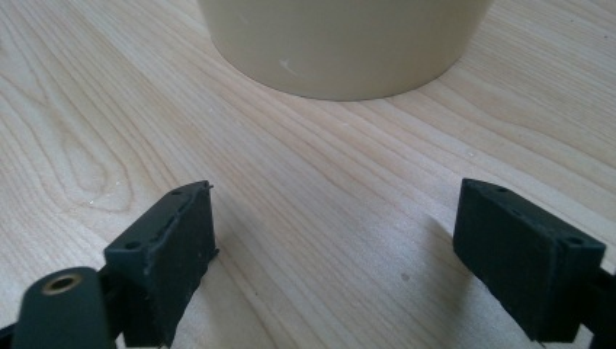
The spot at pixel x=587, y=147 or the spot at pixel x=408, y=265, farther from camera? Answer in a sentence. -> Of the spot at pixel x=587, y=147 and the spot at pixel x=408, y=265, the more distant from the viewpoint is the spot at pixel x=587, y=147.
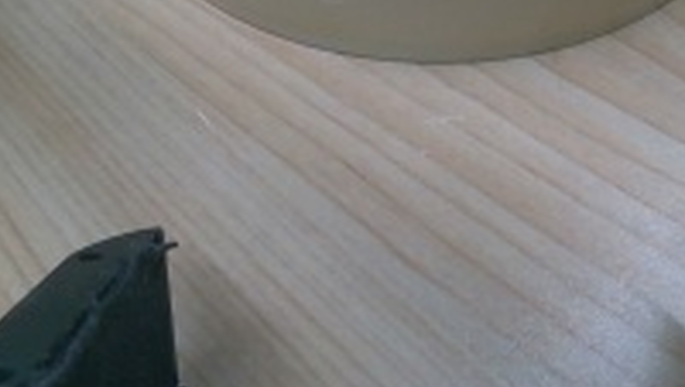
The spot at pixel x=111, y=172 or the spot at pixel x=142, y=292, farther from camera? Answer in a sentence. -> Of the spot at pixel x=111, y=172 and the spot at pixel x=142, y=292, the more distant from the viewpoint is the spot at pixel x=111, y=172.
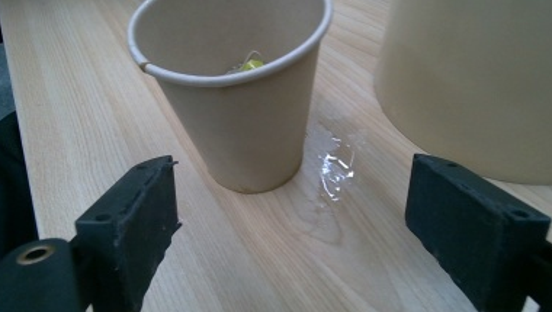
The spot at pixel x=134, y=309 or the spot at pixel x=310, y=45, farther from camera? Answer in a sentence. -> Of the spot at pixel x=134, y=309 and the spot at pixel x=310, y=45, the more distant from the viewpoint is the spot at pixel x=310, y=45.
